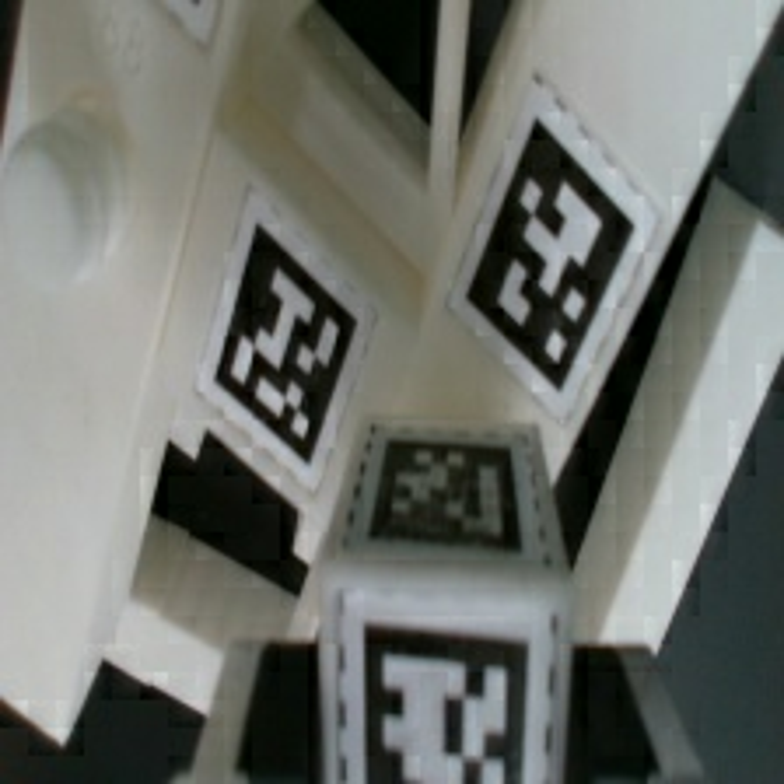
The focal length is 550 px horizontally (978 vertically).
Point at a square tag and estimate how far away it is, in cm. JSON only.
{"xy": [561, 236], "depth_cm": 10.5}
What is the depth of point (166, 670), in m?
0.215
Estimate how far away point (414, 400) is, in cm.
11.4
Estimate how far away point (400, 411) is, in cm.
11.5
